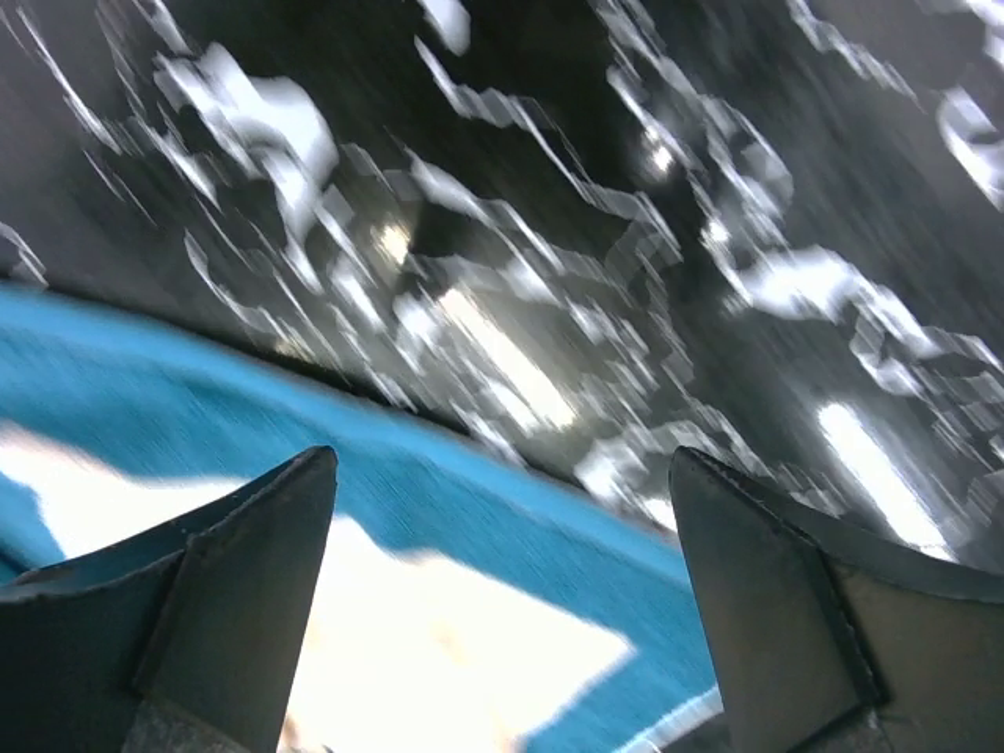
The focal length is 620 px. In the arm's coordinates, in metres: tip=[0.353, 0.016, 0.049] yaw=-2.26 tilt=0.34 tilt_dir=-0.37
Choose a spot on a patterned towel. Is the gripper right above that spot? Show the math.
Patterned towel: at (493, 615)
Spot straight below the gripper: (516, 379)
Offset right in the picture ≈ -0.010 m
Offset up in the picture ≈ -0.113 m
Picture right, in the arm's axes = (cos(yaw), sin(yaw)) = (cos(-2.26), sin(-2.26)) = (-0.636, -0.772)
Picture up, in the arm's axes = (-sin(yaw), cos(yaw)) = (0.772, -0.636)
Move = offset right × picture right + offset up × picture up = -0.010 × (-0.636, -0.772) + (-0.113) × (0.772, -0.636) = (-0.081, 0.080) m
New position = tip + move = (0.353, 0.016) + (-0.081, 0.080) = (0.272, 0.096) m
Distance to move = √((-0.081)² + 0.080²) = 0.114 m
Lined up (within 0.02 m)? 0.114 ≥ 0.02, so no
